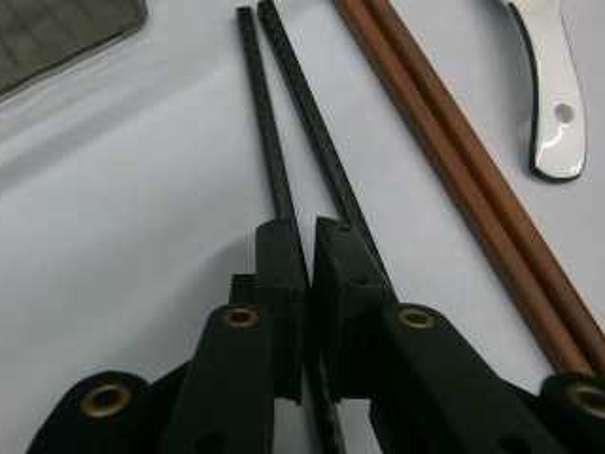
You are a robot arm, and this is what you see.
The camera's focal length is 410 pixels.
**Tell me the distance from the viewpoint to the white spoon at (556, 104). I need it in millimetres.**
136 millimetres.

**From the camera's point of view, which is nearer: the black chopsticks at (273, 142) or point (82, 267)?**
Point (82, 267).

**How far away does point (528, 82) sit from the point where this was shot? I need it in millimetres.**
155 millimetres.

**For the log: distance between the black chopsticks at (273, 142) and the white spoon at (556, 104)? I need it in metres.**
0.090 metres.

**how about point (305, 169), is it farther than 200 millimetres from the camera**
No.

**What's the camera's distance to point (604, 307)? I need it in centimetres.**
12.2 centimetres.

